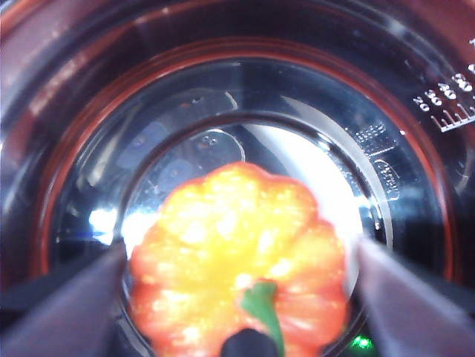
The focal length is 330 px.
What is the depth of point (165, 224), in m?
0.112
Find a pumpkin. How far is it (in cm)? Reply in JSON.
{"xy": [237, 256], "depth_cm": 10.8}
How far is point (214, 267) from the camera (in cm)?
10.8
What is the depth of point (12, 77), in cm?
10.5
